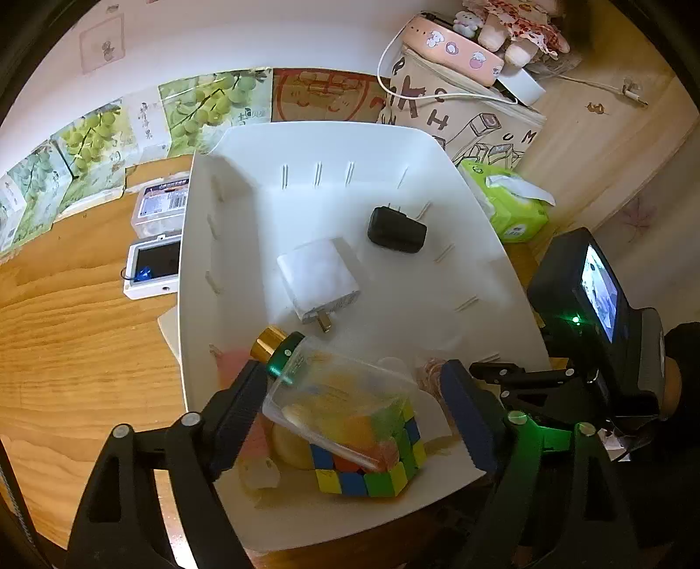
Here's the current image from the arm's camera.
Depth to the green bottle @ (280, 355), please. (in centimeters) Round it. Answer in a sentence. The camera is separated from the green bottle @ (280, 355) by 16 cm.
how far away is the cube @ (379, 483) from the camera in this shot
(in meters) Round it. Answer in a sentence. In this image, the depth of the cube @ (379, 483) is roughly 0.12 m.
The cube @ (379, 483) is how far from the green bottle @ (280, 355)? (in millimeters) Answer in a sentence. A straight line from the green bottle @ (280, 355) to the cube @ (379, 483) would be 100 mm long.
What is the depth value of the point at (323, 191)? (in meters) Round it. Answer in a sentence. From where the picture was taken, the point at (323, 191) is about 0.29 m away.
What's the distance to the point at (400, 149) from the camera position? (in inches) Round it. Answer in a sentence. The z-distance from the camera to the point at (400, 149) is 11 in.
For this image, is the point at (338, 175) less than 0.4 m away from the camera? Yes.
